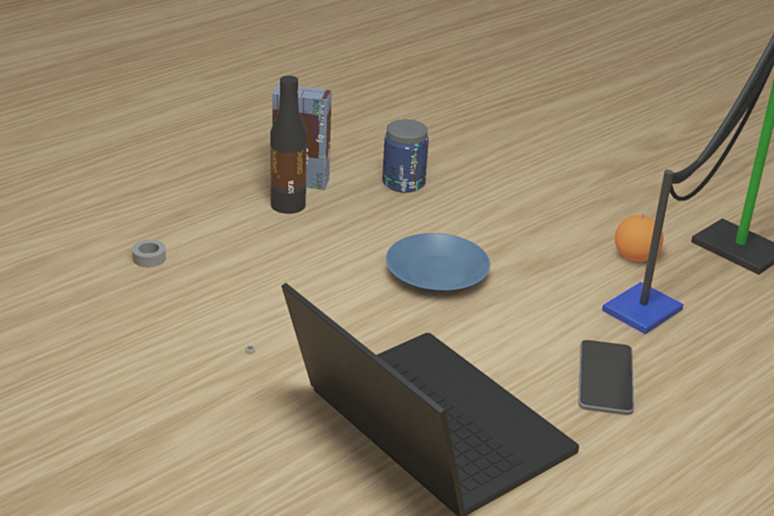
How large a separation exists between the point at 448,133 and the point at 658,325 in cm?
66.8

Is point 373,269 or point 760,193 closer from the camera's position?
point 373,269

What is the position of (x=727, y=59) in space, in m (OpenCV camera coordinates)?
(0.740, -0.432, 2.742)

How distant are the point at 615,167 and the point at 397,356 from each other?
0.731 m

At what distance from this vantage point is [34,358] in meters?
1.747

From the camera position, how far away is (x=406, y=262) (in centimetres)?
198.6

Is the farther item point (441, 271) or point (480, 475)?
point (441, 271)

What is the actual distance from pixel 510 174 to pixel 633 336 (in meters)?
0.499

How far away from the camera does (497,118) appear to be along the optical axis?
244.6 cm

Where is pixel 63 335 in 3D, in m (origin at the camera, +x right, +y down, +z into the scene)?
(-0.460, 0.111, 1.794)

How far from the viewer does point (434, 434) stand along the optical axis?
1438 mm

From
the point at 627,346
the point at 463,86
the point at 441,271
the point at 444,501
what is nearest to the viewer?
the point at 444,501

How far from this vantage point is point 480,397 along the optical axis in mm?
1702

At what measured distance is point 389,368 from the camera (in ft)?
4.772

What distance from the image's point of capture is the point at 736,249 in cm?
205.0

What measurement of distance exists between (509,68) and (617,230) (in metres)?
0.723

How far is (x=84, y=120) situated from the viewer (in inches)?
92.68

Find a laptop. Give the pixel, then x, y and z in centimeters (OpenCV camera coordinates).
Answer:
[418,426], at (3.7, 19.5, 146.6)
